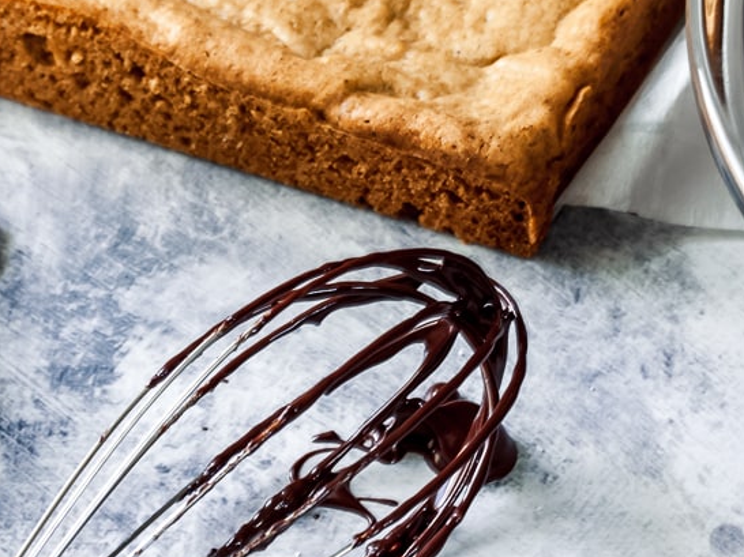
distance from the white parchment paper at 658,157 to the spot at 318,431 (inches): 3.8
depth at the white parchment paper (inches): 19.9
camera depth of the spot at 318,431 (inches): 19.2
